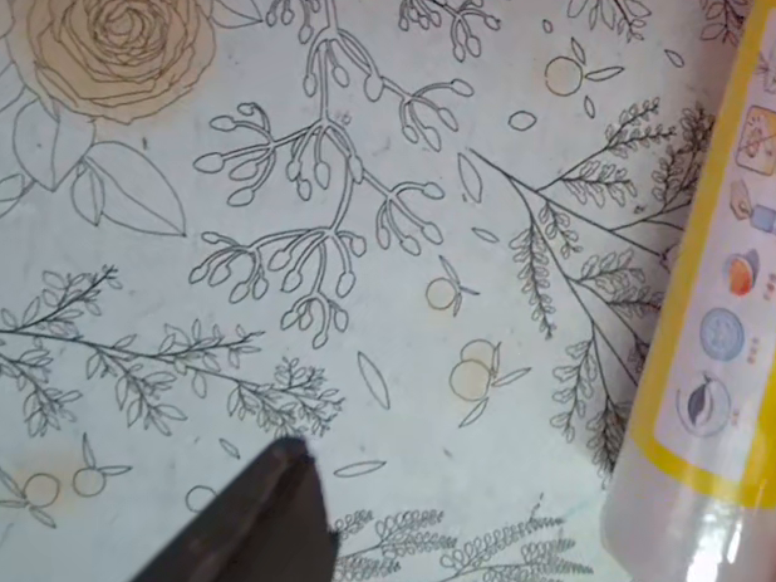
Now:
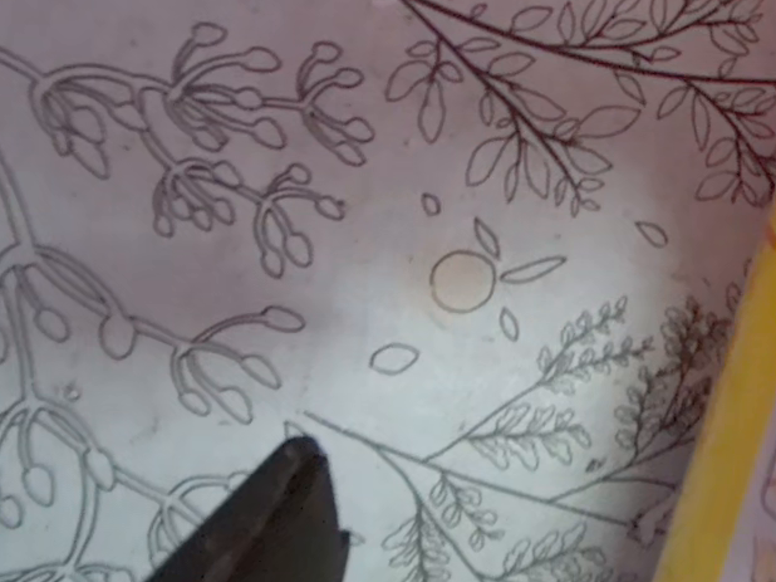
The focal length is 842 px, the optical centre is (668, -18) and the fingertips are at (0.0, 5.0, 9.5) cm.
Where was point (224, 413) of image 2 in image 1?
[425, 143]
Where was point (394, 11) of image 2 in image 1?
out of view
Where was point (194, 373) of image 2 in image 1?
[411, 116]
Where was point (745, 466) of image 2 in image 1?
[727, 150]
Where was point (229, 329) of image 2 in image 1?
[432, 91]
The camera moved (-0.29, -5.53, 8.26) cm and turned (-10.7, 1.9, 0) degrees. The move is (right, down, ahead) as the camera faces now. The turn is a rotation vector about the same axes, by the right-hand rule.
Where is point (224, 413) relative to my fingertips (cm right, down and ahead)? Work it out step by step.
In image 1: (425, 143)
Lens distortion: small
With the camera's turn undone = (425, 143) rotated by (10.7, -1.9, 0) degrees = (399, -15)
Disparity in y = -15 - 413 = -428 px
Pixels from centre = -15 - (-18) = 3 px
Depth = (focal length * move down - pixels from centre * move ahead) / disparity = (842 * (-5.53) - 3 * 8.26) / (-428) = (-4656.26 - 24.78) / (-428) = -4681.04 / (-428) = 10.9 cm
Right of the camera ~ -5.7 cm
Down from the camera ~ 5.2 cm
Offset = (right, down, depth) - fingertips = (-5.7, 5.2, 10.9) - (0.0, 5.0, 9.5) = (-5.7, 0.2, 1.4) cm
If I closed now, would that point be between the fingertips? no
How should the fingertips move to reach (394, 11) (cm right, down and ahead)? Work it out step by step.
In image 1: out of view, so can't triangulate
Depth by eye ~ 10.9 cm
Right of the camera = (x - centre x) * depth / focal length = (394 - 668) * 10.9 / 842 = -3.5 cm
Down from the camera = (y - centre y) * depth / focal length = (11 - (-18)) * 10.9 / 842 = 0.4 cm
Offset = (right, down, depth) - fingertips = (-3.5, 0.4, 10.9) - (0.0, 5.0, 9.5) = (-3.5, -4.6, 1.4) cm
If I closed now, would that point be between the fingertips? no
